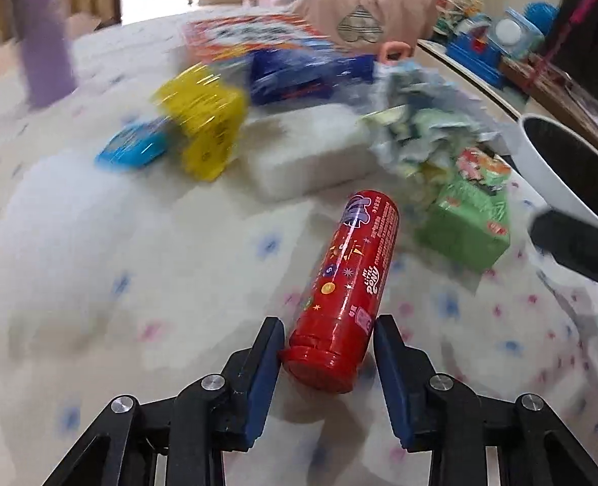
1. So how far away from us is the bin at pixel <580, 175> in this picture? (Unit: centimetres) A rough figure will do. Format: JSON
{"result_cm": 28}
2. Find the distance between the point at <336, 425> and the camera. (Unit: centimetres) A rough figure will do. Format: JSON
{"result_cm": 11}
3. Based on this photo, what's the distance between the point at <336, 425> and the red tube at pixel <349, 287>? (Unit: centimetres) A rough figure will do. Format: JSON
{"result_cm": 6}
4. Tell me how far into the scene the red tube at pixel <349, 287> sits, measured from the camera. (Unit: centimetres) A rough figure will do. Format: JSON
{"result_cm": 11}
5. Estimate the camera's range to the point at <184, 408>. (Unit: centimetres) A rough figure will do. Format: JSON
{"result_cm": 7}
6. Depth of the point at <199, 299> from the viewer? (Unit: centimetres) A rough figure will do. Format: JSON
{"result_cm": 14}
